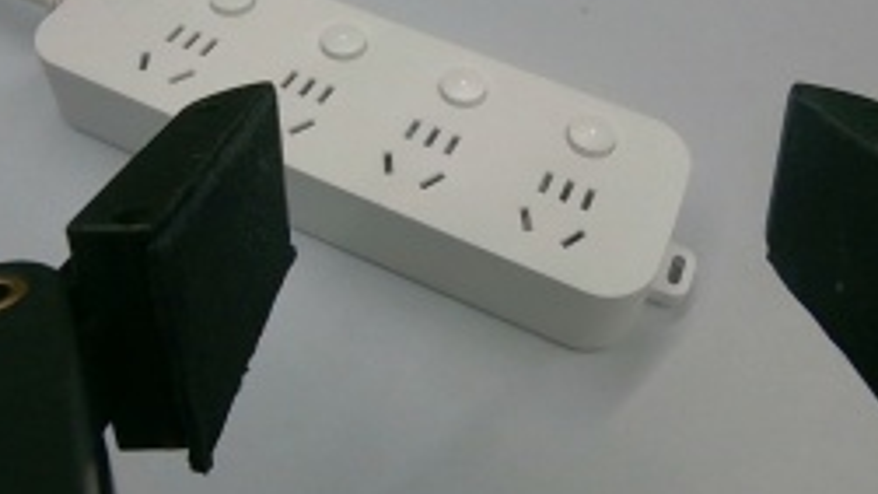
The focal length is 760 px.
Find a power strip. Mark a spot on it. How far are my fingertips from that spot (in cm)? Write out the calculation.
Where the fingertips would meet: at (543, 182), depth ≈ 11.2 cm
Power strip: at (484, 176), depth ≈ 21.6 cm
Ahead = object depth − fingertip depth = 21.6 − 11.2 = 10.4 cm
Right of the fingertips ≈ -0.7 cm
Down from the fingertips ≈ 0.0 cm
Distance = √(ahead² + right² + down²) = √(10.4² + (-0.7)² + 0.0²) = 10.4 cm
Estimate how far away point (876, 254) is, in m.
0.088
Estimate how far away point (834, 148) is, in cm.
9.5
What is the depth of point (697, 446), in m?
0.206
